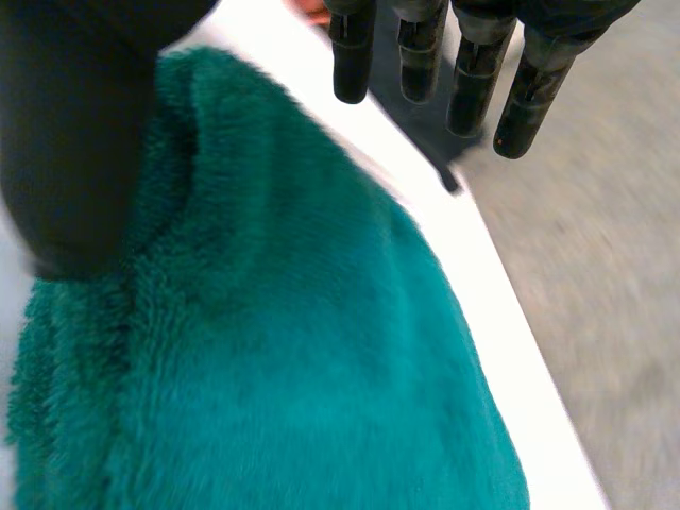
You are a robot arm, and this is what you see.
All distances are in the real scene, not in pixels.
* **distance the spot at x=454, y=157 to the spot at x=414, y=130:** 12.8 centimeters
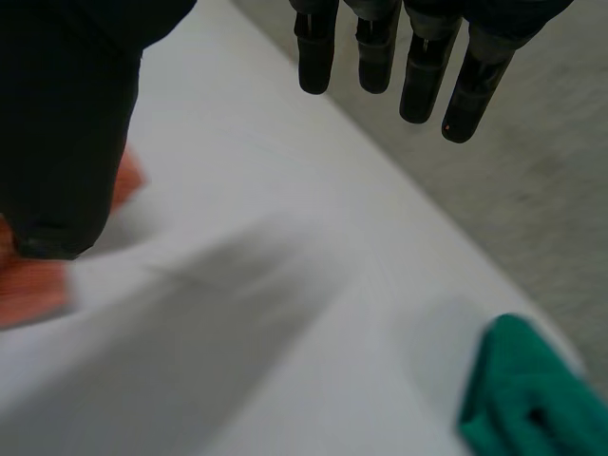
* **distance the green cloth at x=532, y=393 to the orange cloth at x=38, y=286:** 30.1 centimeters
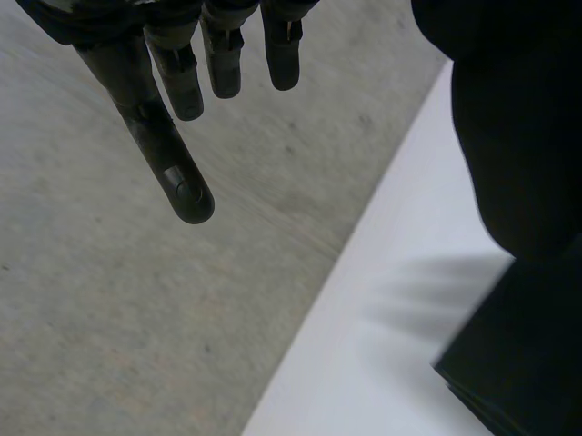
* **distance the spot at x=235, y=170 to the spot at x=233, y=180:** 1.6 centimeters
